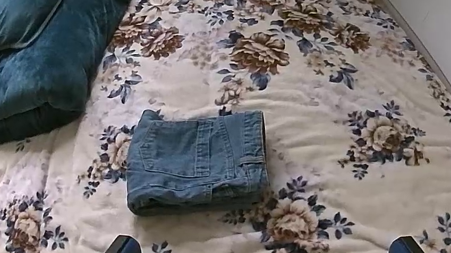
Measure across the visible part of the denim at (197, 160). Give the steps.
Physical size: about 25.9 cm
Edges: (127, 163), (265, 159)
Size in pixels = sqrt((265 - 127)^2 + (163 - 159)^2) = 138 px
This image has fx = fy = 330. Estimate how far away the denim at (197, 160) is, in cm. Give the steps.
Depth = focal length * physical size / size in pixels = 330 * 25.9 / 138 = 61.9 cm
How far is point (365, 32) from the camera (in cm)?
90.0
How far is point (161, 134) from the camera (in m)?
0.624
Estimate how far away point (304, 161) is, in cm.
64.5
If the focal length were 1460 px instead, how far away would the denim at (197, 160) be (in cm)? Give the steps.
Depth = focal length * physical size / size in pixels = 1460 * 25.9 / 138 = 274.0 cm
